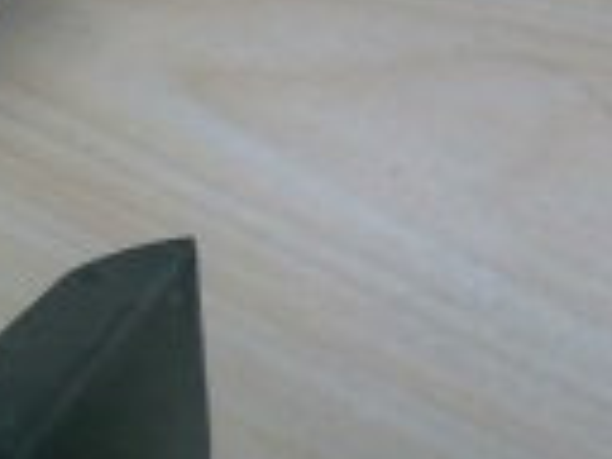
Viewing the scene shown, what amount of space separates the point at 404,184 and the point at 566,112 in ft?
0.089

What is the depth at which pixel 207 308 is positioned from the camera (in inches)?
5.90

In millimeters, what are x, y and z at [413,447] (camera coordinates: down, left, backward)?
(27, -14, -130)

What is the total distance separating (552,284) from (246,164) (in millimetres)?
53

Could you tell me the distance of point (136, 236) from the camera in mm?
162

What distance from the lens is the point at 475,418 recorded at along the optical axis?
13.0 cm

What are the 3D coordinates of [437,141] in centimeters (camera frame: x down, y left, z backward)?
(-1.3, -2.0, -15.8)

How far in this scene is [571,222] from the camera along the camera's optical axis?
0.143 meters

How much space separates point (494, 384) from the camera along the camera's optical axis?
0.432ft

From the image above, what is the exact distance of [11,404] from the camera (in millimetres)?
62

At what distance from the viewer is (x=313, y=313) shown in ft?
0.477

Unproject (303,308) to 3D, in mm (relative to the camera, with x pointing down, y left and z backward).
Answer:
(11, 0, -146)

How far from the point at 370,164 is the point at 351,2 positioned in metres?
0.037

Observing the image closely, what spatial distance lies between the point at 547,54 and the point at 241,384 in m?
0.070

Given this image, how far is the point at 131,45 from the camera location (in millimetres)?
187

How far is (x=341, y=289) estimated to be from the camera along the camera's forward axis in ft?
0.480
